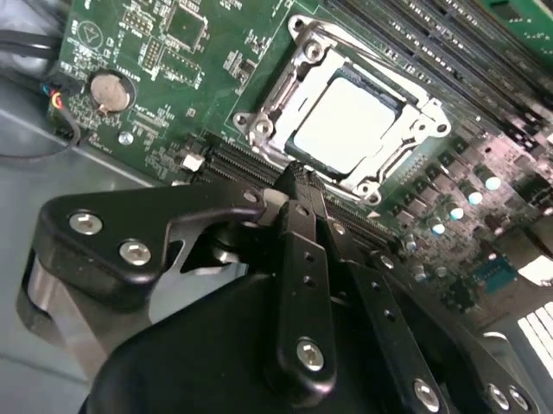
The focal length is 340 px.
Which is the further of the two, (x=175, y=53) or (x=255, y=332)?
(x=175, y=53)

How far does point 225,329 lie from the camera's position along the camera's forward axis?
0.068 m

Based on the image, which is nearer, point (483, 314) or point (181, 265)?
point (181, 265)

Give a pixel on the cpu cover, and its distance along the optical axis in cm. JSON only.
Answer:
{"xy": [303, 51], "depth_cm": 16.2}

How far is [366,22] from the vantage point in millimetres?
157

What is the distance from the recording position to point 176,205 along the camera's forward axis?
3.51 inches

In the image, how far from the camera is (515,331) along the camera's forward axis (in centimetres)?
21.5

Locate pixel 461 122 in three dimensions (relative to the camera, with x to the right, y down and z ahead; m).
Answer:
(0.100, -0.045, 0.183)

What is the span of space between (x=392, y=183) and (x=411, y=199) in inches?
0.62

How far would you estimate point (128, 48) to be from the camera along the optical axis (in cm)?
17.1

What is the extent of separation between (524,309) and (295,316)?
0.714 ft

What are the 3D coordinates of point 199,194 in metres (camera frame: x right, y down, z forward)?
(-0.022, -0.003, 0.098)

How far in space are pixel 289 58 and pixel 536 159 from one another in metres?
0.151

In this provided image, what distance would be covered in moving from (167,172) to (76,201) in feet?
0.461

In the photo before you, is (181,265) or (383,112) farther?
(383,112)

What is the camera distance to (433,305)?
4.08 inches

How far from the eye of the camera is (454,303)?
25.0cm

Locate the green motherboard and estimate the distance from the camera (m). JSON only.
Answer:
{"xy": [155, 78], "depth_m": 0.179}

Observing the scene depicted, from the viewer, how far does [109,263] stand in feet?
0.213
